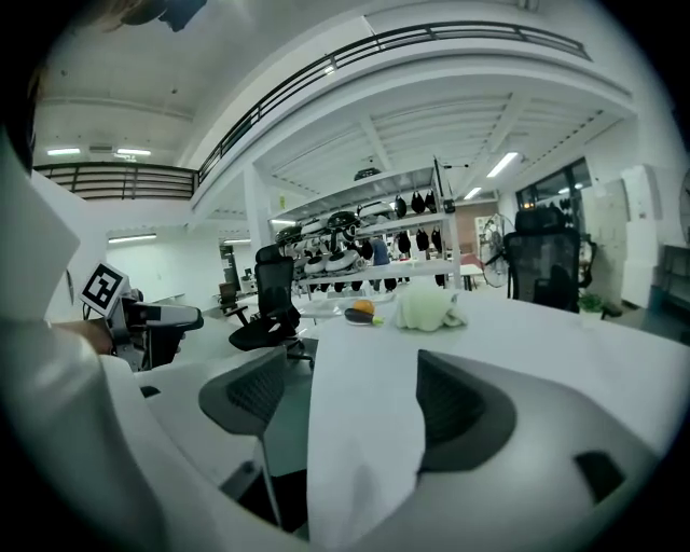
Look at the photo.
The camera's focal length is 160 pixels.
Input: Give the depth of the point at (374, 398) relative to the camera.
A: 0.1 m B: 0.2 m
Output: B: 0.2 m
Input: Depth estimate for the point at (232, 145), please.
A: 0.6 m B: 1.2 m C: 3.7 m D: 2.1 m
Output: D: 2.1 m
Input: Which is further into the scene, the point at (350, 170) or the point at (477, 327)?
A: the point at (477, 327) B: the point at (350, 170)
Output: B: the point at (350, 170)
Input: For this image, determine the depth of the point at (217, 334).
A: 2.3 m B: 1.1 m C: 3.3 m D: 1.6 m
Output: A: 2.3 m
Input: So how far away from us is the point at (330, 258) in this picture?
A: 0.9 m B: 3.0 m C: 1.6 m
Output: C: 1.6 m
